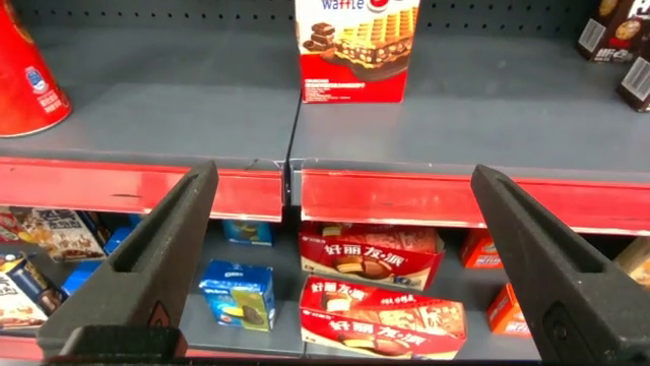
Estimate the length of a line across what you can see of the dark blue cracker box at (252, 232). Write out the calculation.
Actual size ≈ 8.8 cm
Endpoints: (225, 230), (270, 234)
Size in the image = √((270 − 225)² + (234 − 230)²) = 45 px
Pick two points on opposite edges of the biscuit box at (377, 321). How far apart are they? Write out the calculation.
Actual size ≈ 22.0 cm
Endpoints: (300, 307), (466, 338)
Size in the image = √((466 − 300)² + (338 − 307)²) = 169 px
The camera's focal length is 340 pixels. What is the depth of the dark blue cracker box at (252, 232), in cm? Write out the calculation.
Depth = focal length × actual size / size in the image = 340 × 8.8 / 45 = 66.5 cm
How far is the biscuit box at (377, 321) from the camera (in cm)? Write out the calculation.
Depth = focal length × actual size / size in the image = 340 × 22.0 / 169 = 44.3 cm
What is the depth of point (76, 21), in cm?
45.7
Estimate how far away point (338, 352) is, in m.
0.51
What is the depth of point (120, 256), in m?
0.08
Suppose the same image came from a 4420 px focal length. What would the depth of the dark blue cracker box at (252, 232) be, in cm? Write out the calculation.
Depth = focal length × actual size / size in the image = 4420 × 8.8 / 45 = 864.4 cm
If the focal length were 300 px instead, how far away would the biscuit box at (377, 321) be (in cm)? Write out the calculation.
Depth = focal length × actual size / size in the image = 300 × 22.0 / 169 = 39.1 cm
